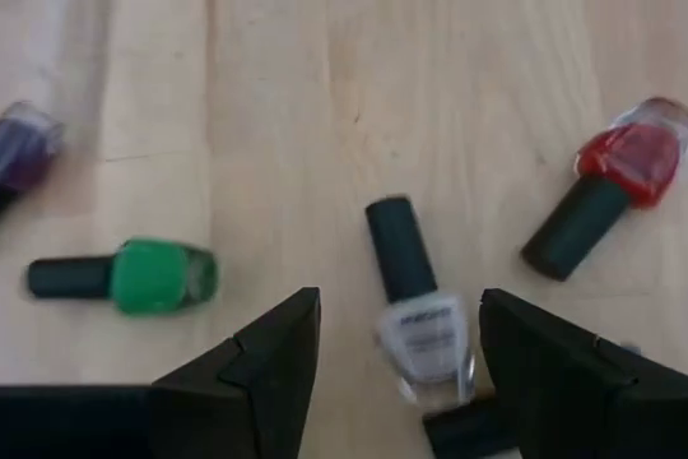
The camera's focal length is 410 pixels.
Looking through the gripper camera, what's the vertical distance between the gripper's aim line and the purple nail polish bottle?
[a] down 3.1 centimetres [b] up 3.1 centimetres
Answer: [b]
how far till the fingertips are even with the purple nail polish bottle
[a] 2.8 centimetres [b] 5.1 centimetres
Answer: [b]
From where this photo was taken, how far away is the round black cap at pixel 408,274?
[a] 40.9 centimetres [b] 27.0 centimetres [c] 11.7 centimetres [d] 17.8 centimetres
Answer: [c]
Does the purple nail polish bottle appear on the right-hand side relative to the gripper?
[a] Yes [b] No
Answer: [b]
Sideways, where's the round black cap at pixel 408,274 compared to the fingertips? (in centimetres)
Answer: right 0.4 centimetres
